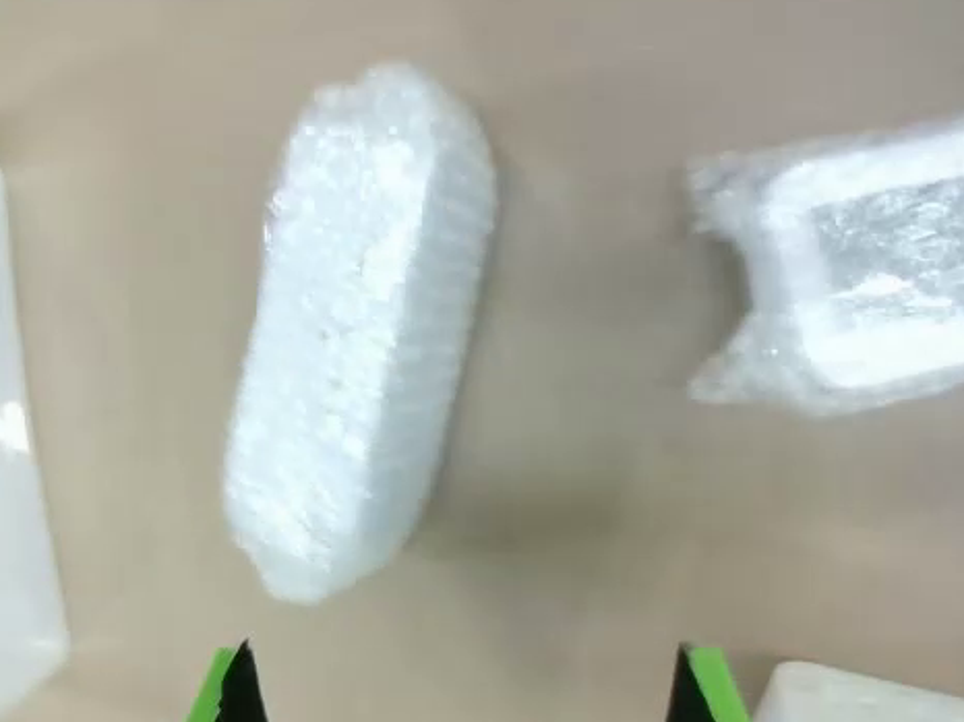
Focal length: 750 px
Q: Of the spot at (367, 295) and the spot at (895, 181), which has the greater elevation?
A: Of the spot at (367, 295) and the spot at (895, 181), the spot at (367, 295) is higher.
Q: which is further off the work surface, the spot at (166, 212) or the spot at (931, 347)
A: The one that's higher is the spot at (931, 347).
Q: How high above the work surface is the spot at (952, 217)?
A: Relative to the work surface, the height of the spot at (952, 217) is 51 millimeters.
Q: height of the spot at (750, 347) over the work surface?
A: Relative to the work surface, the height of the spot at (750, 347) is 43 millimeters.
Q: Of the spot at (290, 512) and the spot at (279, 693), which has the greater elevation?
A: Of the spot at (290, 512) and the spot at (279, 693), the spot at (290, 512) is higher.
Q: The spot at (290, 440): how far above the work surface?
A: Measured up from the work surface, the spot at (290, 440) is at 79 millimeters.
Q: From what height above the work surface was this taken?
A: The lens's height over the work surface is 275 millimeters.
